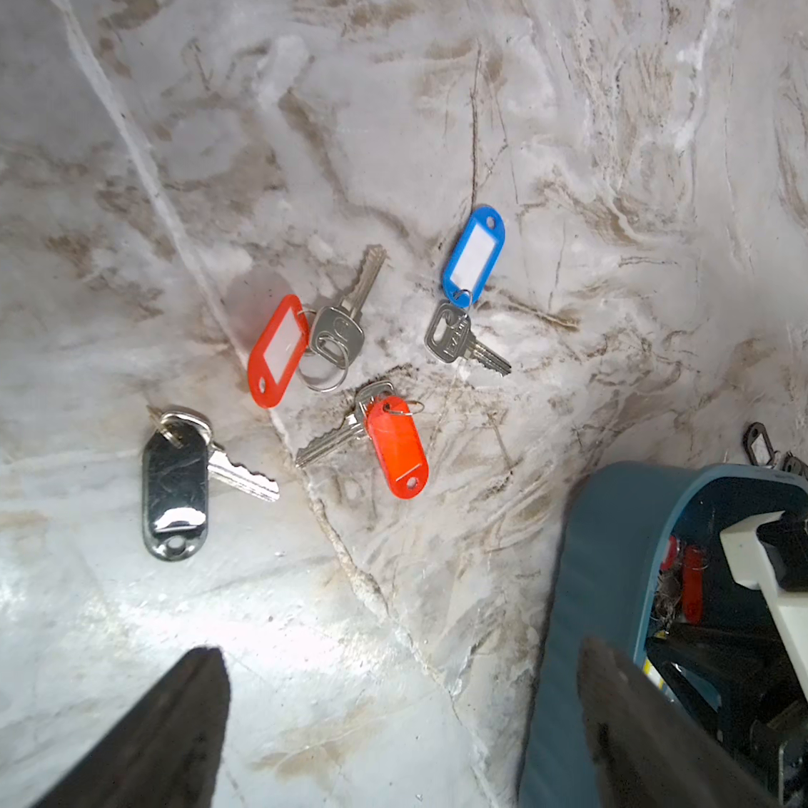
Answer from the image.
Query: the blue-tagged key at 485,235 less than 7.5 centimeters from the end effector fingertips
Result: no
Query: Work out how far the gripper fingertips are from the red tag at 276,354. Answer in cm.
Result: approximately 10.8 centimeters
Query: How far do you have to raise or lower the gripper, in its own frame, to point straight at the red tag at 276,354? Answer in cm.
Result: 2.3 centimeters up
